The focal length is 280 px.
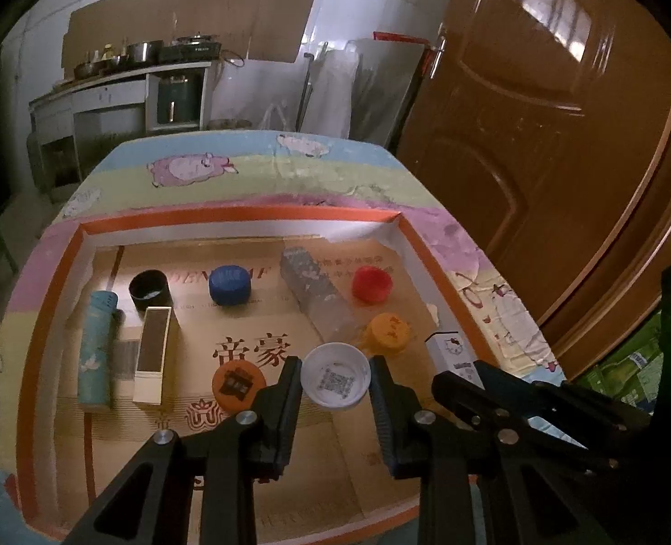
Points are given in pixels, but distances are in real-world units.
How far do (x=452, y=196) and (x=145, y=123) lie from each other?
1703 mm

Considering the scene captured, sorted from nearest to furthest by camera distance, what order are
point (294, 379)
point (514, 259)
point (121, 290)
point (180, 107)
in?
point (294, 379) → point (121, 290) → point (514, 259) → point (180, 107)

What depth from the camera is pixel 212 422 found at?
0.406 feet

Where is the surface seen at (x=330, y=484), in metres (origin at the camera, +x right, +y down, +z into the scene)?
(-0.003, 0.110, 0.115)

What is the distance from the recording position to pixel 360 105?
1.443 metres

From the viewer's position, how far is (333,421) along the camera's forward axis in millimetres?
142

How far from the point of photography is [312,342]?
17.5cm

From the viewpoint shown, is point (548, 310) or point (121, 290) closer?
point (121, 290)

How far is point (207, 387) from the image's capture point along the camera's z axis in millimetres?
137

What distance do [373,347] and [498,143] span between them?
661mm

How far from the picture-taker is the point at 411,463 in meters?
0.062

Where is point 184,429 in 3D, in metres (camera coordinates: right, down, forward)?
(-0.081, 0.082, 0.116)

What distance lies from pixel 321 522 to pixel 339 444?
0.154 ft

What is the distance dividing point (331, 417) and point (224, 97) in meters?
1.970

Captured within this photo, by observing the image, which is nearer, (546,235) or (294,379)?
(294,379)

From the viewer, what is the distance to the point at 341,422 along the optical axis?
142 millimetres

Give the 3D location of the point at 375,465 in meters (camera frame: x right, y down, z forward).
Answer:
(0.022, 0.106, 0.127)

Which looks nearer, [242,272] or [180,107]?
[242,272]

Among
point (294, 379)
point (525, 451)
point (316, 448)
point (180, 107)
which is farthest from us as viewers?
point (180, 107)

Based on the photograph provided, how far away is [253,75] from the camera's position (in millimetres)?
1457

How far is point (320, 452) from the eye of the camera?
12.7cm

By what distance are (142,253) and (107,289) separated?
45mm

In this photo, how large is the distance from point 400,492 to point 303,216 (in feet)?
0.712
